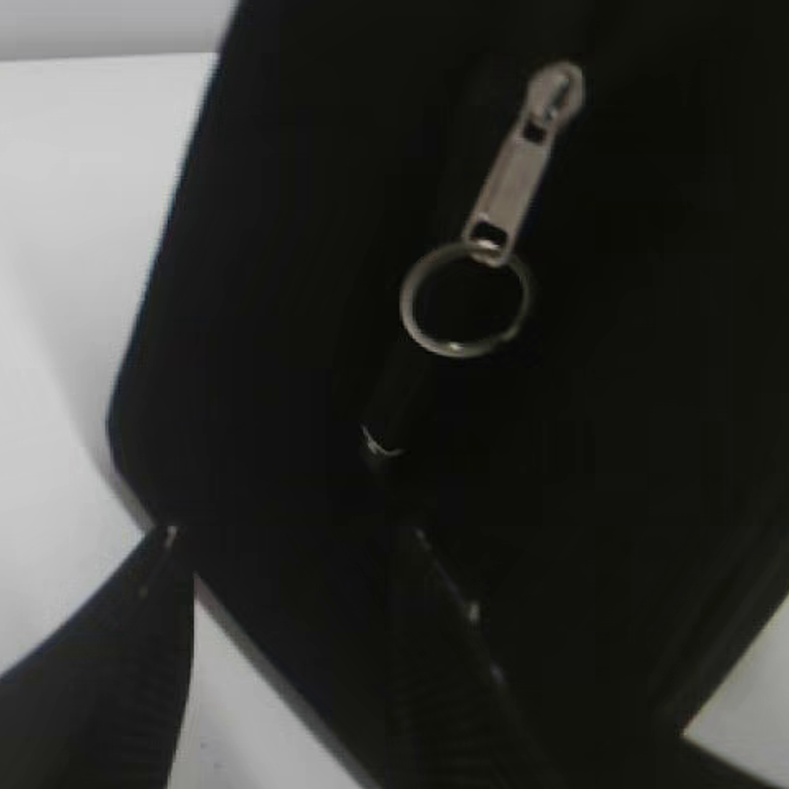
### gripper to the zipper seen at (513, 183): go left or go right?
Right.

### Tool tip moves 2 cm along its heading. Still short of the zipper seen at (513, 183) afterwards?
Yes.

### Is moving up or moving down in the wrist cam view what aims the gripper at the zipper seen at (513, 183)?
Up.

